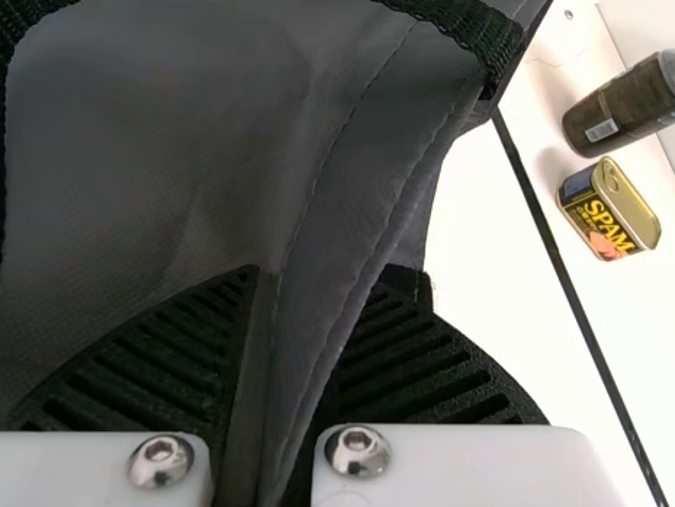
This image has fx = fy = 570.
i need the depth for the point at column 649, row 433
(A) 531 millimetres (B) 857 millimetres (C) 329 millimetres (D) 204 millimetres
A
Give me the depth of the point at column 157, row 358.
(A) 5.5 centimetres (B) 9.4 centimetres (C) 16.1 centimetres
B
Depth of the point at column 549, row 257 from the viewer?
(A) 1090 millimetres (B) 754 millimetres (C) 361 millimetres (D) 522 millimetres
D
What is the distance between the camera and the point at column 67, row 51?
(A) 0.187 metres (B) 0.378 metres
A
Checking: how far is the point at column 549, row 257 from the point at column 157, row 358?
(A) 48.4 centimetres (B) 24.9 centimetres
A
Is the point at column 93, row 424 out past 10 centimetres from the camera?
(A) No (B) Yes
A
